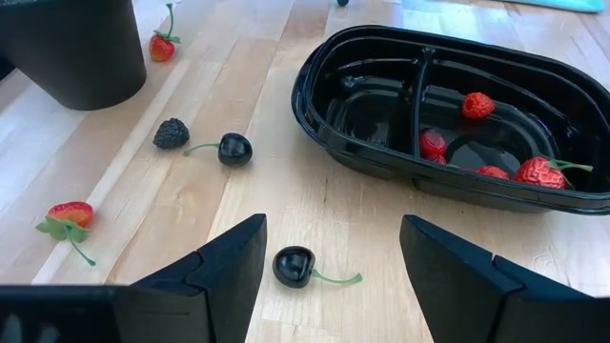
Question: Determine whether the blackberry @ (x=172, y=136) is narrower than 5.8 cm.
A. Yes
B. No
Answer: A

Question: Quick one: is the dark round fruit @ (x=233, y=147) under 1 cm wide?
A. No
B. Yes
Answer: A

